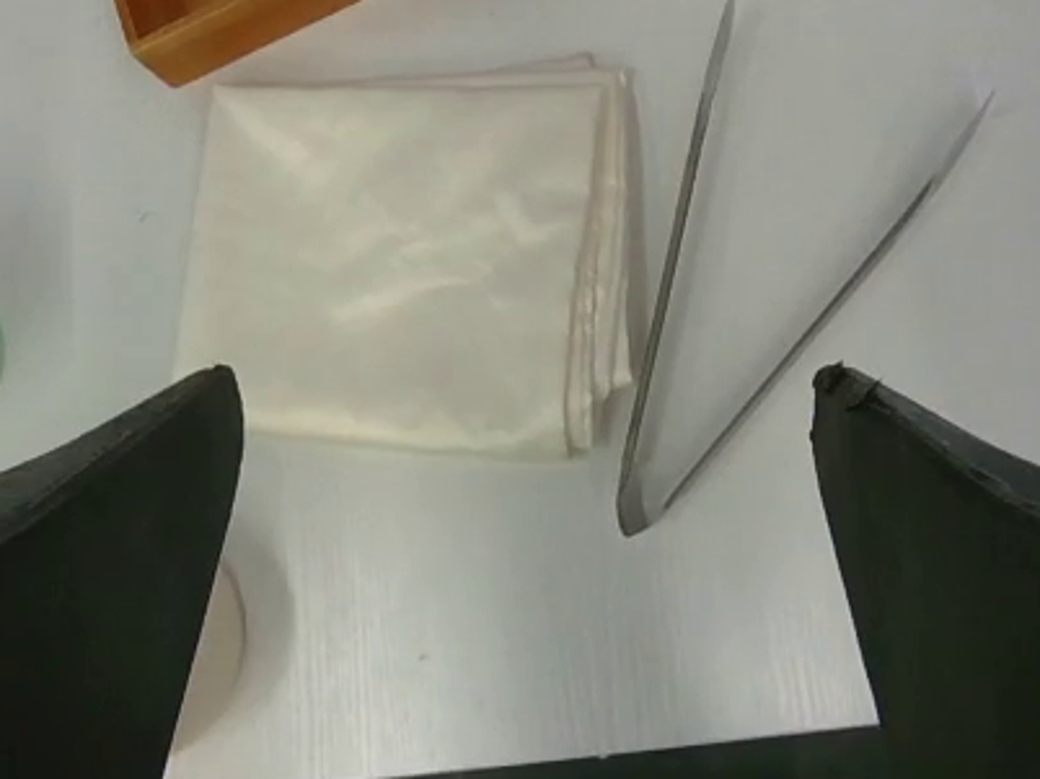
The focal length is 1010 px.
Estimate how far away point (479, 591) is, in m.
0.489
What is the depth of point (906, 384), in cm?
47.9
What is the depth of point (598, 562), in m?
0.482
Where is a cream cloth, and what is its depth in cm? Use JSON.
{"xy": [407, 283], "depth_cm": 51.7}
